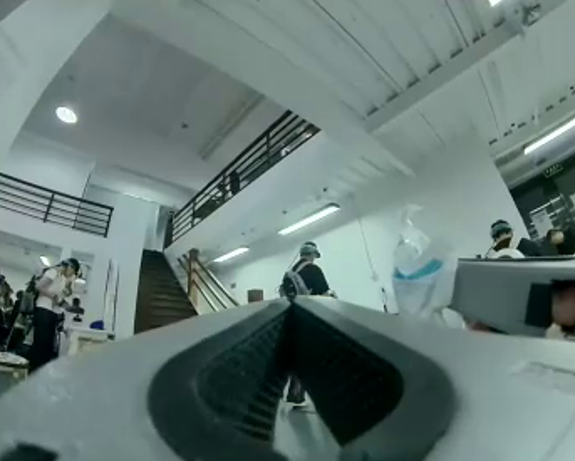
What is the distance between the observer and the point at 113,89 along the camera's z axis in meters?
4.011

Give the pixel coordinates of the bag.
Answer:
(418, 267)

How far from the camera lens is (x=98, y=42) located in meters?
3.023

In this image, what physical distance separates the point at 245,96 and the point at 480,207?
4666 millimetres

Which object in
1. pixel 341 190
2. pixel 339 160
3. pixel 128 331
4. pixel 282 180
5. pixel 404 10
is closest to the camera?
pixel 404 10

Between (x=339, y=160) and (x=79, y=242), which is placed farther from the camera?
(x=79, y=242)

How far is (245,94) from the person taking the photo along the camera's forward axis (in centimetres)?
475.6

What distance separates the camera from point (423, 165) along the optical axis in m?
3.030

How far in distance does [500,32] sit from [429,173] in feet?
6.123

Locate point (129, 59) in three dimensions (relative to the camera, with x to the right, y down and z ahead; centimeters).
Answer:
(-295.4, -302.8, 350.6)

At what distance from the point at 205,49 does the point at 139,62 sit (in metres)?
3.781

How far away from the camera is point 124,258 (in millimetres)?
2549

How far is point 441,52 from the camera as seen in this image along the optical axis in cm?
160.1

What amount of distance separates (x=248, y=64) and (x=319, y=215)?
238.8 cm

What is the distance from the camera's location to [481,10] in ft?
3.952

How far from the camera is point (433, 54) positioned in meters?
1.616

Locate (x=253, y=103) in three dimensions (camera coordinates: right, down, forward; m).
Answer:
(-0.729, -2.728, 4.955)

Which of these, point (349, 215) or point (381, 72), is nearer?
point (381, 72)
